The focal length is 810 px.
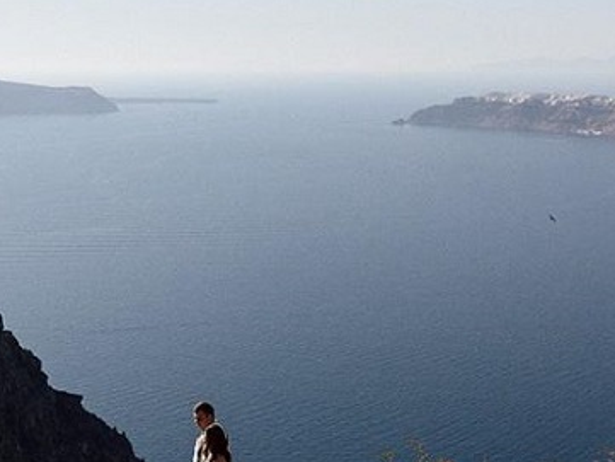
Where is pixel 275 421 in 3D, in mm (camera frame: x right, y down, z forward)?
(-3776, 17234, 78805)

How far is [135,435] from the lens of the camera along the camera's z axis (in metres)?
78.1

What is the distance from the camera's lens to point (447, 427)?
78.5m

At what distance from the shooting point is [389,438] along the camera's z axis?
250 ft

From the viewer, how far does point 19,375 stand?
197 feet

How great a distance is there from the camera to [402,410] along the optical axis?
82.3 metres

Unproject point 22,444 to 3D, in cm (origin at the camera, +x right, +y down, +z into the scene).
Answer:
(-1995, 1484, 5584)

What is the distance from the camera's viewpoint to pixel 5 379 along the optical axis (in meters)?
58.0

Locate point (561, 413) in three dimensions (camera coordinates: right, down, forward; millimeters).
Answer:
(21322, 15674, 82729)

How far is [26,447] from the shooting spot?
55958 millimetres

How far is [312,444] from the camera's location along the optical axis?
74.8m

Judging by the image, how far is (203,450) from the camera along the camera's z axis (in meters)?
9.76
